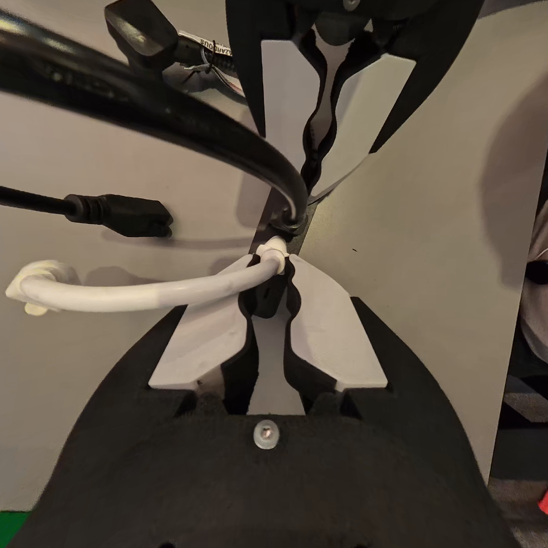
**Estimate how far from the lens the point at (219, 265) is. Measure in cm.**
Around 20.8 cm

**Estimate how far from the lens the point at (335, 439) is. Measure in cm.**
Around 4.9 cm

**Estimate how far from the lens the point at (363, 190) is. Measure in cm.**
Around 20.0 cm

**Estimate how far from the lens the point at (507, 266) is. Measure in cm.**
Around 21.1 cm

